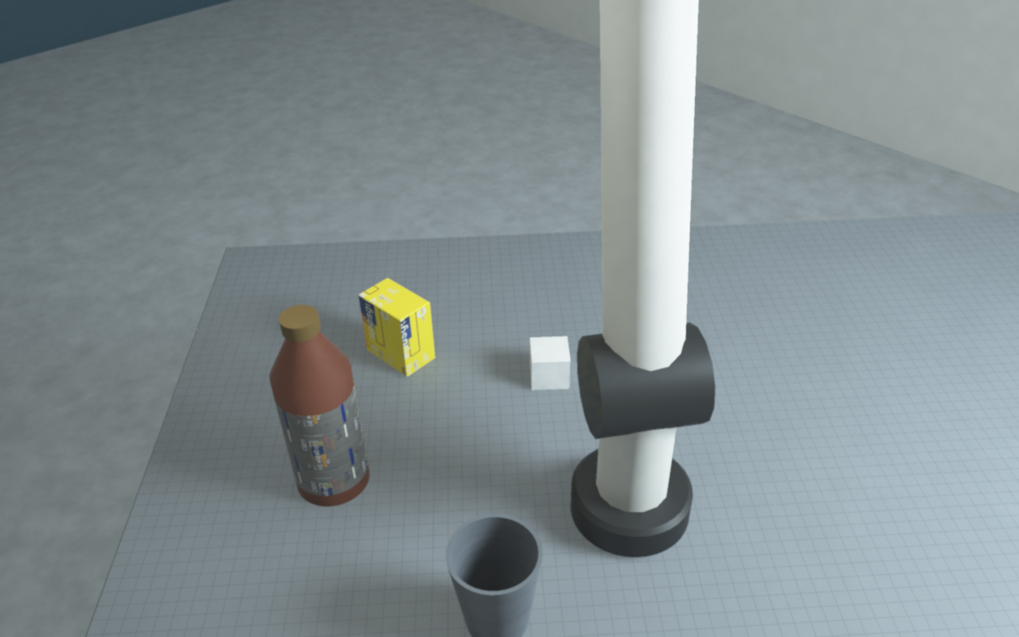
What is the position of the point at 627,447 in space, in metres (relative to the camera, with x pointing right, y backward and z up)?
(0.090, -0.660, -0.099)

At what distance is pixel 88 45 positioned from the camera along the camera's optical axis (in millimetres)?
3500

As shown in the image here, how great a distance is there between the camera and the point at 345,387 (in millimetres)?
695

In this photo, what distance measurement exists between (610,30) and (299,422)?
384 millimetres

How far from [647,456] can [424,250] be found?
0.497 meters

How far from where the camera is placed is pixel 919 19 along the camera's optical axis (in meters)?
2.462

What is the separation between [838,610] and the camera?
669 millimetres

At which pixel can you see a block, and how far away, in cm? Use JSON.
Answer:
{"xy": [549, 363], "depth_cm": 84.7}

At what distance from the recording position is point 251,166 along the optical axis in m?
2.679

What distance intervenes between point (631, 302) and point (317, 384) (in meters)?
0.256

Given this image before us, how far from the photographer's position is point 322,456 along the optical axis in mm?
718

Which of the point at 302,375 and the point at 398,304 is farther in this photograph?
the point at 398,304

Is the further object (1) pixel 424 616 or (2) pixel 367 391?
(2) pixel 367 391

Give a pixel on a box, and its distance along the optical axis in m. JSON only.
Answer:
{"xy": [397, 326], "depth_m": 0.851}

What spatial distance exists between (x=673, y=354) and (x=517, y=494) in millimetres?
225

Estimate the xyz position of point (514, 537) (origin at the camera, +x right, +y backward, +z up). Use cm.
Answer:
(0.4, -64.7, -16.4)

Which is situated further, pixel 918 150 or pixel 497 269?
pixel 918 150

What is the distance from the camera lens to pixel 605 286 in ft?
2.000

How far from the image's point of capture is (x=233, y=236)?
2367 millimetres
